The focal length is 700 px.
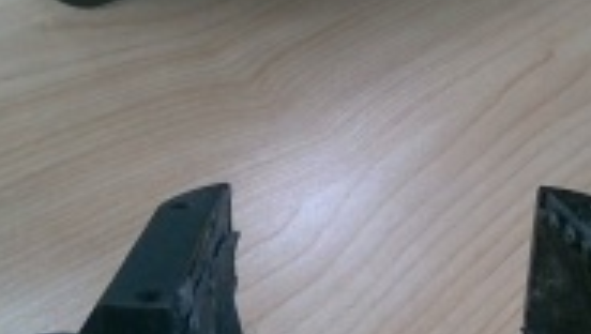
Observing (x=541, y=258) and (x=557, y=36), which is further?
(x=557, y=36)

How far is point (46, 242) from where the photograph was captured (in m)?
0.191

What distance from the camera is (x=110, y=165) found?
8.28 inches

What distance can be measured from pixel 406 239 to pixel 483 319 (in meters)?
0.036

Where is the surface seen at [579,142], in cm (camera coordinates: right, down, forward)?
(11.7, -1.0, 28.5)

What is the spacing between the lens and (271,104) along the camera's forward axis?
9.56 inches

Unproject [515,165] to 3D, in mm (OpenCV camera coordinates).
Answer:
(84, 0, 265)

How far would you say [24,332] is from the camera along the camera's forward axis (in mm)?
176

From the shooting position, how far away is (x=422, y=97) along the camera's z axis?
0.268 m

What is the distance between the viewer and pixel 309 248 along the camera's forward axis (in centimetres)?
21.6

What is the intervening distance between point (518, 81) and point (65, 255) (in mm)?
195

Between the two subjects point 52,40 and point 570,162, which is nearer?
point 52,40

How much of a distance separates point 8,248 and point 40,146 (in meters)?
0.034

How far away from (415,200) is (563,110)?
0.309 ft

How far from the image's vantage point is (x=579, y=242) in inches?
3.54

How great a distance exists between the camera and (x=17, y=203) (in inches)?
7.65

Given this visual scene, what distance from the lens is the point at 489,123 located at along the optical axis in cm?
27.3

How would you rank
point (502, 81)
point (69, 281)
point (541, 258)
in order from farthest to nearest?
1. point (502, 81)
2. point (69, 281)
3. point (541, 258)

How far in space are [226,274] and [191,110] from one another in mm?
136

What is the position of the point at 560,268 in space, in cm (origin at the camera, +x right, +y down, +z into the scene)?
(3.7, 1.4, 9.5)

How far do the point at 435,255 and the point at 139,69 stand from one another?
11.5cm

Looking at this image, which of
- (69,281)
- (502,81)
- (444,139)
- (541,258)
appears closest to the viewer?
(541,258)

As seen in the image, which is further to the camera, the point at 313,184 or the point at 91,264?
the point at 313,184
